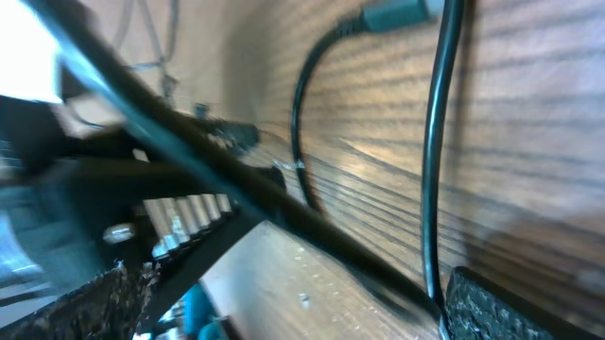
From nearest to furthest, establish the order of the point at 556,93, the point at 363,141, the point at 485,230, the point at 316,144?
the point at 556,93 → the point at 485,230 → the point at 363,141 → the point at 316,144

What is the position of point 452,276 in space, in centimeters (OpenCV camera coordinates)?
(4.7, 3.3, 9.4)

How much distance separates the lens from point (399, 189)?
4.70 inches

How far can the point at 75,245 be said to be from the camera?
103 mm

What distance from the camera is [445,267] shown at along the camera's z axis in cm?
11.0

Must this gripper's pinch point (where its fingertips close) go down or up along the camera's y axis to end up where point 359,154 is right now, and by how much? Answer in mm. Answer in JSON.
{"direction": "up", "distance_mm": 41}

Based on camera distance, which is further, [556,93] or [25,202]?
[25,202]

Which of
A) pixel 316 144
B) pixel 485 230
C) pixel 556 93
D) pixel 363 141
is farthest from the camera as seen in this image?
pixel 316 144

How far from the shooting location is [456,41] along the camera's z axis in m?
0.085

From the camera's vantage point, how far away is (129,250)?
113 mm

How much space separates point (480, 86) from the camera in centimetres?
8.4

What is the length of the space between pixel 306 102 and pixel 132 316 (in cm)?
11.7

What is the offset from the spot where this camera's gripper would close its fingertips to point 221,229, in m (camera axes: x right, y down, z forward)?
(-0.032, -0.010, 0.030)

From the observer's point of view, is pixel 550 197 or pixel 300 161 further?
pixel 300 161

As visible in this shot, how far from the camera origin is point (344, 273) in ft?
0.552

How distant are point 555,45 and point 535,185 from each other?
0.034 meters

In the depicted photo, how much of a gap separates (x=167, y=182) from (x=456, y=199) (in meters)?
0.099

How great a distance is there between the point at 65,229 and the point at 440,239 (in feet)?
0.423

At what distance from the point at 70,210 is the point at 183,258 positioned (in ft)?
0.137

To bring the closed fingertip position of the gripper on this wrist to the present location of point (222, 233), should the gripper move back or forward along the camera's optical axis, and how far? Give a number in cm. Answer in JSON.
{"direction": "forward", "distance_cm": 3.0}

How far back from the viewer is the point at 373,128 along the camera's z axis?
0.403 feet

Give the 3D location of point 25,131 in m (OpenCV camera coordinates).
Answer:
(-0.114, -0.015, 0.126)

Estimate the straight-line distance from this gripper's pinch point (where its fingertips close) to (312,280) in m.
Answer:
0.116

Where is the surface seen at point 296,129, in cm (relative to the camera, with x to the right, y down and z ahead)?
(-0.2, -2.2, 17.2)

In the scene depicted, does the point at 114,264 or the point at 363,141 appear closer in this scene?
the point at 114,264

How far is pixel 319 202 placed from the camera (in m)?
0.173
